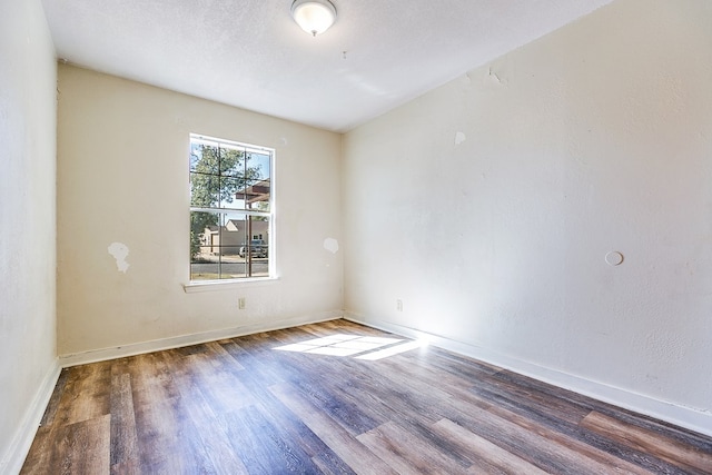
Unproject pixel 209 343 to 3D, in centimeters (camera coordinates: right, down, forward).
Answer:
(-147, 106, 335)

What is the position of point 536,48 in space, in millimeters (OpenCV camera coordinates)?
(1334, -1395, 2465)

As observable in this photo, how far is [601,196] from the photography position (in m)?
2.16

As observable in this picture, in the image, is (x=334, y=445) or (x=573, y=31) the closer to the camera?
(x=334, y=445)

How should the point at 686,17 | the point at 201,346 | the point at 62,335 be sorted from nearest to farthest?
the point at 686,17, the point at 62,335, the point at 201,346

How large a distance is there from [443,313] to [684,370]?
1655mm

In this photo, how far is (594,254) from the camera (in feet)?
7.20

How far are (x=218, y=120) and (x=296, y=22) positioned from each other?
1669 millimetres

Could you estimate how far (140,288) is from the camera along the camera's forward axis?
3070 millimetres

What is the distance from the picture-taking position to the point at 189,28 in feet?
7.54

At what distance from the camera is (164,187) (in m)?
3.19

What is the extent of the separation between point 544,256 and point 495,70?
1547 millimetres

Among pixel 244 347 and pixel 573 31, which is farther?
pixel 244 347

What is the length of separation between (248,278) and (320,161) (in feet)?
5.64

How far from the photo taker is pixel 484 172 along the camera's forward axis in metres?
2.83

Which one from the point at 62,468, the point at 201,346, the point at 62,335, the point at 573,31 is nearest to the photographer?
the point at 62,468

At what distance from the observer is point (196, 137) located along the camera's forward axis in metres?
3.43

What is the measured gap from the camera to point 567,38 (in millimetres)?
2305

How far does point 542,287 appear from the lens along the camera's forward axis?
2.46 meters

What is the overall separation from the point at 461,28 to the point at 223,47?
1.74 m

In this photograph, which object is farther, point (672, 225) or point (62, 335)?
point (62, 335)

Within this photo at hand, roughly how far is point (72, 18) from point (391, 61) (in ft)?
7.29

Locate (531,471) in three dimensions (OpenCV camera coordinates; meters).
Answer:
(0.78, 1.04, 1.49)
